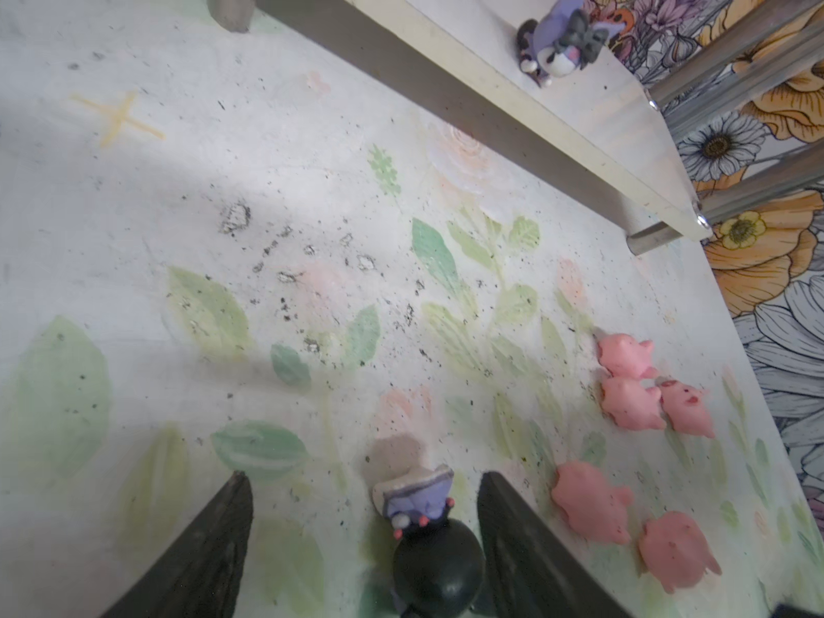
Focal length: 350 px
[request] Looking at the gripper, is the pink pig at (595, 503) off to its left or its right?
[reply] Right
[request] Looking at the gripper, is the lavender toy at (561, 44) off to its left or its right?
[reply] Right
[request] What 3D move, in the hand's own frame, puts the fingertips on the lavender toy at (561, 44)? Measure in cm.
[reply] 11.5 cm right / 12.1 cm up / 17.9 cm forward
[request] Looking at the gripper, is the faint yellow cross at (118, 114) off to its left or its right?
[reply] Left
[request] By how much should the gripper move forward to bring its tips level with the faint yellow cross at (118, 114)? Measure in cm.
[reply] 10.5 cm
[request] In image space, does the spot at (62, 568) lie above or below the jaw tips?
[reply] Below
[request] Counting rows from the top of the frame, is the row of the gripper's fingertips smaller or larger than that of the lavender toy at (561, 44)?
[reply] Larger
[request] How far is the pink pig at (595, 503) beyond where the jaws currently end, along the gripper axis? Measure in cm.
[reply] 6.2 cm
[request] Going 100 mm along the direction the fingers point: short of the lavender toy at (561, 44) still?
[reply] Yes
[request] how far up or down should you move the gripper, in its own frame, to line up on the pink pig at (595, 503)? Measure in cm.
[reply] 9.5 cm down
